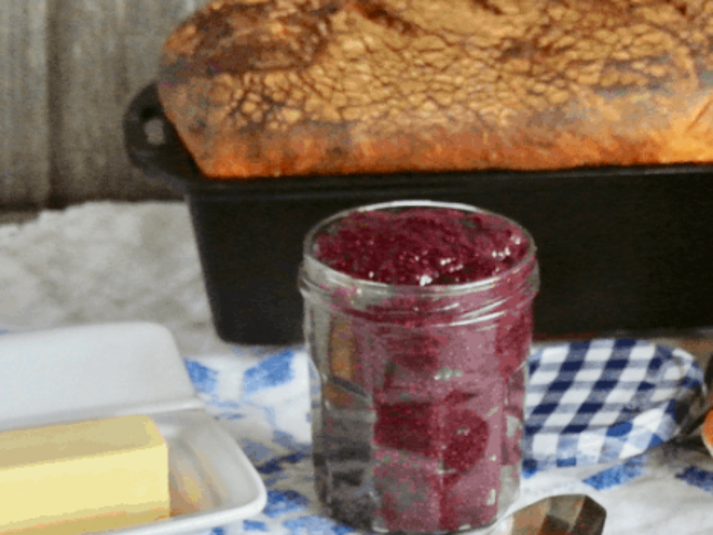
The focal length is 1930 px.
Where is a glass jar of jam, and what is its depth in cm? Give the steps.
Position in the image: (419, 365)
Edges: (416, 532), (419, 203)
Span in the image = sqrt((419 - 416)^2 + (532 - 203)^2) = 329 px
Physical span ≈ 11.7 cm
Distance = focal length * physical span / span in the image = 1930 * 11.7 / 329 = 68.6 cm
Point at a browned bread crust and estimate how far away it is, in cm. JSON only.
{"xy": [470, 72], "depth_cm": 81.1}
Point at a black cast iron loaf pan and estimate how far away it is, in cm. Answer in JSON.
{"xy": [569, 217], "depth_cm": 81.4}
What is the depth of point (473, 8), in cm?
82.8
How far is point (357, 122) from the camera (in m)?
0.798
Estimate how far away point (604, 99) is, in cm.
80.8
